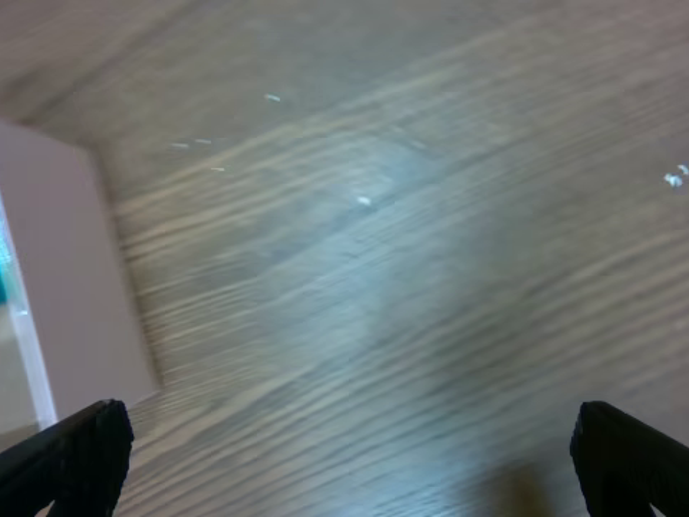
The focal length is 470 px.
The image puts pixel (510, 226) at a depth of three hundred six millimetres.
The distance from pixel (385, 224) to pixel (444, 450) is one hundred fifty-six millimetres.
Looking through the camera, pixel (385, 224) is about three hundred seventeen millimetres away.
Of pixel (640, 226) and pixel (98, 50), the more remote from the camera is pixel (98, 50).
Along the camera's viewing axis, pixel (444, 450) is three hundred ten millimetres out.
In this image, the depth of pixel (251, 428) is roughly three hundred twenty-eight millimetres.
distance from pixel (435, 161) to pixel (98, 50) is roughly two hundred sixty-six millimetres
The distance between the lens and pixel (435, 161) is three hundred thirteen millimetres.
